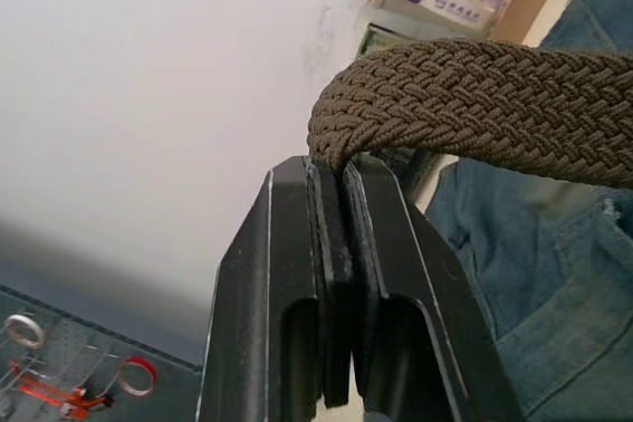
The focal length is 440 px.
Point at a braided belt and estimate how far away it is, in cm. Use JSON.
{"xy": [505, 111], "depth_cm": 8.6}
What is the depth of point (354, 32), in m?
0.65
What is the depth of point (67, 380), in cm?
97.4
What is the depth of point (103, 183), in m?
0.85
